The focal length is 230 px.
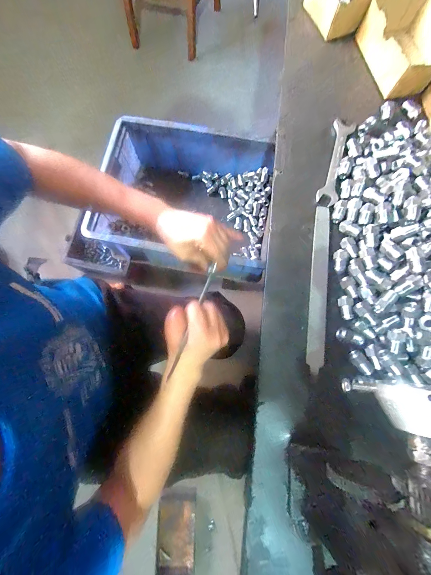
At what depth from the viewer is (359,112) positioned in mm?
434

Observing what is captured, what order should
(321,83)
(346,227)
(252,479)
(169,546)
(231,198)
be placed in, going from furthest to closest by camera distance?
(169,546) > (231,198) > (321,83) > (346,227) > (252,479)

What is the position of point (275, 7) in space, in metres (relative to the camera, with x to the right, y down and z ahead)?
(0.310, -1.448, 1.226)

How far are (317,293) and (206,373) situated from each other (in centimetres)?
60.7

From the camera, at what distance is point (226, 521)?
78.7cm

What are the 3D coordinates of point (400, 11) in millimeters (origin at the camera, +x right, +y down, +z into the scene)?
(351, -523, 454)

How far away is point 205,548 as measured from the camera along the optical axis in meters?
0.77

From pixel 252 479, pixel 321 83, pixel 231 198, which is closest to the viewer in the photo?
pixel 252 479

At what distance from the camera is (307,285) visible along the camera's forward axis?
1.175 feet

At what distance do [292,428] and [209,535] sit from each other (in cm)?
81.1

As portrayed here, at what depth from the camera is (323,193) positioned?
391 mm

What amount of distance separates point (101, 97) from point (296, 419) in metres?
2.16

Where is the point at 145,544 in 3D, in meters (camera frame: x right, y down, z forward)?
(-0.244, 0.889, 0.794)

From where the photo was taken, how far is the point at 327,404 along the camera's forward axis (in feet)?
1.04

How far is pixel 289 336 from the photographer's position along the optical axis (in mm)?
345

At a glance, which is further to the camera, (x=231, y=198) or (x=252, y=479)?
(x=231, y=198)

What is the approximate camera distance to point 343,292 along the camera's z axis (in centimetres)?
34.8

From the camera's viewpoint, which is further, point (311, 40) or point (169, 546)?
point (169, 546)

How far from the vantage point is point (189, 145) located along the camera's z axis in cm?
57.6

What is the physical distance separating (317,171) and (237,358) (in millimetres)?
645

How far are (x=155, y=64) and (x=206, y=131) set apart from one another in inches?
55.82

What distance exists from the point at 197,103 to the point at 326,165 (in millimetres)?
1544

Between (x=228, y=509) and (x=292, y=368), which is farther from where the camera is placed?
(x=228, y=509)
